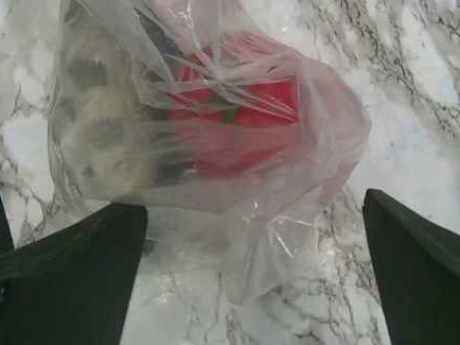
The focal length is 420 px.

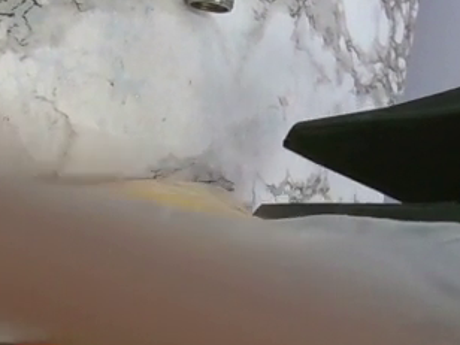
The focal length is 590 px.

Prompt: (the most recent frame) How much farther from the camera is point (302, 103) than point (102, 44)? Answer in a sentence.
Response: Compared with point (102, 44), point (302, 103) is farther from the lens by 16.1 cm.

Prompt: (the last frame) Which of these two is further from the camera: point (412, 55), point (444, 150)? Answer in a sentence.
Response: Between point (412, 55) and point (444, 150), the one lying at greater depth is point (412, 55).

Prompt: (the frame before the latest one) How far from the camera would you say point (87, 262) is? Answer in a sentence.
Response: Point (87, 262) lies at roughly 10.8 cm from the camera.

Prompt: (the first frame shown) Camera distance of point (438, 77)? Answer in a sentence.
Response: The z-distance from the camera to point (438, 77) is 26.4 cm.

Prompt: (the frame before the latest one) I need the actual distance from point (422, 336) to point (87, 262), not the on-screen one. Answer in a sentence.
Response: Measured in 3D, the distance from point (422, 336) to point (87, 262) is 8.3 cm.

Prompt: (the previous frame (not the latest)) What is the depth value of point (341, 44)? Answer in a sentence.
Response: Point (341, 44) appears at a camera distance of 26.9 cm.

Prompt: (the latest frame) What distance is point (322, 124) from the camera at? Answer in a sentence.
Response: Looking through the camera, point (322, 124) is about 25.9 cm away.

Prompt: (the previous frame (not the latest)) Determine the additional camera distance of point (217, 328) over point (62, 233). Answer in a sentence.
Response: Point (217, 328) is more remote from the camera than point (62, 233) by 15.6 cm.

